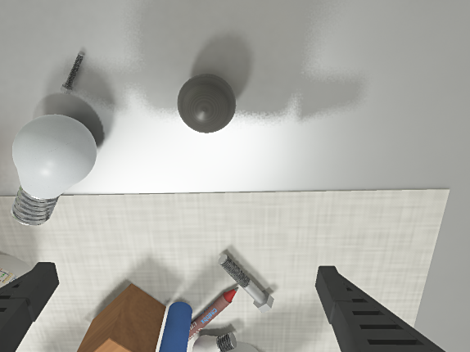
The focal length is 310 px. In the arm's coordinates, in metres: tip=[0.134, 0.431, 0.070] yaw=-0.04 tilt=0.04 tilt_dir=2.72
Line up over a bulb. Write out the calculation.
Bulb: at (49, 164)
Going straight down, the gripper lands at: (209, 158)
Offset right in the picture ≈ -0.093 m
Offset up in the picture ≈ 0.011 m
Picture right, in the arm's axes = (cos(yaw), sin(yaw)) = (cos(-0.04), sin(-0.04)) = (0.999, -0.040)
Picture up, in the arm's axes = (-sin(yaw), cos(yaw)) = (0.040, 0.999)
Move = offset right * picture right + offset up * picture up = -0.093 * (0.999, -0.040) + 0.011 * (0.040, 0.999) = (-0.092, 0.015) m
Goal = tip + move = (0.134, 0.431) + (-0.092, 0.015) = (0.042, 0.446) m
Length of the move = sqrt((-0.092)^2 + 0.015^2) = 0.093 m
Lined up to begin with (within 0.02 m)? 0.093 >= 0.02, so no
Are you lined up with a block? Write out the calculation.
Block: at (125, 327)
Going straight down, the gripper lands at: (209, 158)
Offset right in the picture ≈ -0.062 m
Offset up in the picture ≈ -0.128 m
Picture right, in the arm's axes = (cos(yaw), sin(yaw)) = (cos(-0.04), sin(-0.04)) = (0.999, -0.040)
Picture up, in the arm's axes = (-sin(yaw), cos(yaw)) = (0.040, 0.999)
Move = offset right * picture right + offset up * picture up = -0.062 * (0.999, -0.040) + (-0.128) * (0.040, 0.999) = (-0.067, -0.125) m
Goal = tip + move = (0.134, 0.431) + (-0.067, -0.125) = (0.067, 0.306) m
Length of the move = sqrt((-0.067)^2 + (-0.125)^2) = 0.142 m
Lined up (within 0.02 m)? 0.142 >= 0.02, so no
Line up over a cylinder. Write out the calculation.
Cylinder: at (176, 331)
Going straight down, the gripper lands at: (209, 158)
Offset right in the picture ≈ -0.023 m
Offset up in the picture ≈ -0.142 m
Picture right, in the arm's axes = (cos(yaw), sin(yaw)) = (cos(-0.04), sin(-0.04)) = (0.999, -0.040)
Picture up, in the arm's axes = (-sin(yaw), cos(yaw)) = (0.040, 0.999)
Move = offset right * picture right + offset up * picture up = -0.023 * (0.999, -0.040) + (-0.142) * (0.040, 0.999) = (-0.029, -0.141) m
Goal = tip + move = (0.134, 0.431) + (-0.029, -0.141) = (0.105, 0.290) m
Length of the move = sqrt((-0.029)^2 + (-0.141)^2) = 0.144 m
Lined up to begin with (within 0.02 m)? 0.144 >= 0.02, so no
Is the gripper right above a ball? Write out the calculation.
Ball: at (206, 103)
Going straight down, the gripper lands at: (209, 158)
Offset right in the picture ≈ 0.000 m
Offset up in the picture ≈ 0.049 m
Picture right, in the arm's axes = (cos(yaw), sin(yaw)) = (cos(-0.04), sin(-0.04)) = (0.999, -0.040)
Picture up, in the arm's axes = (-sin(yaw), cos(yaw)) = (0.040, 0.999)
Move = offset right * picture right + offset up * picture up = 0.000 * (0.999, -0.040) + 0.049 * (0.040, 0.999) = (0.002, 0.049) m
Goal = tip + move = (0.134, 0.431) + (0.002, 0.049) = (0.136, 0.480) m
Length of the move = sqrt(0.002^2 + 0.049^2) = 0.049 m
Lined up (within 0.02 m)? 0.049 >= 0.02, so no
